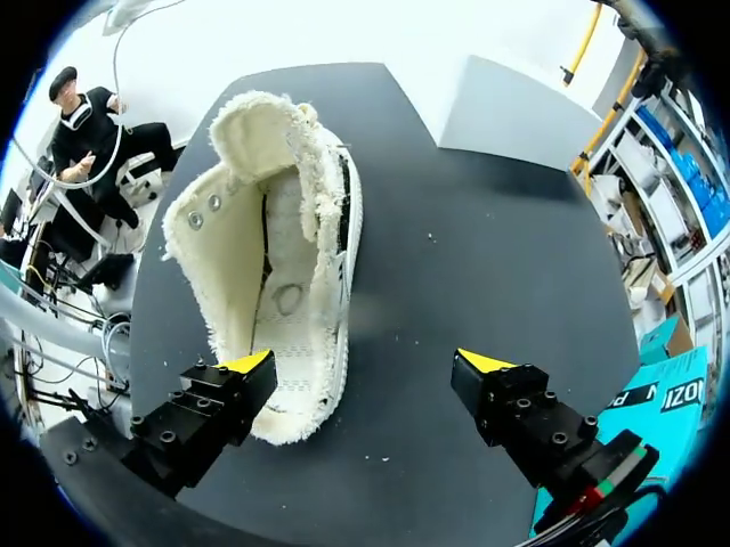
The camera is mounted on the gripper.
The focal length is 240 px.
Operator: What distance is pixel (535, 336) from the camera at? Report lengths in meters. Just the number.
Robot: 0.182
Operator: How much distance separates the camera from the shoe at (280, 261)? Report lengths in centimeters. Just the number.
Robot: 18.4
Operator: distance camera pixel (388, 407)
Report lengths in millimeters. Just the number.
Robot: 155
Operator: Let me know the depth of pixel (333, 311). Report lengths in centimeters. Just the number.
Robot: 11.7
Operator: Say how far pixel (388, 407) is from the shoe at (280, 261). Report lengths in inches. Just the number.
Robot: 5.5
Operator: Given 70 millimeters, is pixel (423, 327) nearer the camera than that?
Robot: no
